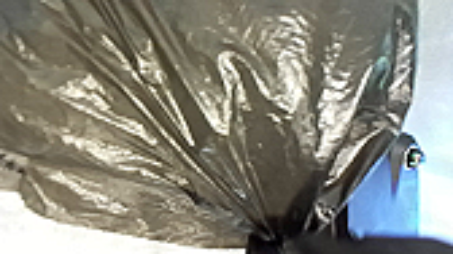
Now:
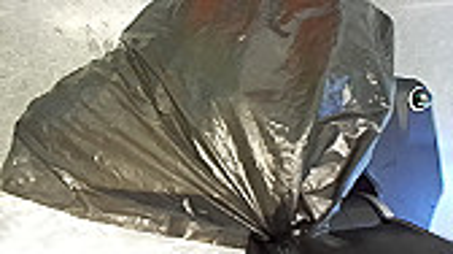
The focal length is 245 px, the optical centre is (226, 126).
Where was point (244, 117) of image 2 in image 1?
out of view
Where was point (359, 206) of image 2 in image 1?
out of view
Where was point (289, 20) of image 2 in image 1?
out of view
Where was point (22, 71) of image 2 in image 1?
out of view
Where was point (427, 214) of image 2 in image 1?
out of view
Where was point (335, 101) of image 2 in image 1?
out of view
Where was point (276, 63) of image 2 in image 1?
out of view
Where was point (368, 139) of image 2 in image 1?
moved
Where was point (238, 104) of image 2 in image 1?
out of view
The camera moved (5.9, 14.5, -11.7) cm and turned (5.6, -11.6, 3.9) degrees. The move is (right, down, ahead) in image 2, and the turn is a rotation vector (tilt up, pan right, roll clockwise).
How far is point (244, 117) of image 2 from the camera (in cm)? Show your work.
Same point in image 1: out of view, so can't triangulate
Depth by eye ≈ 13.6 cm
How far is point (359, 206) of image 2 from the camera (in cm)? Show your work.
Same point in image 1: out of view, so can't triangulate
Depth by eye ≈ 40.7 cm
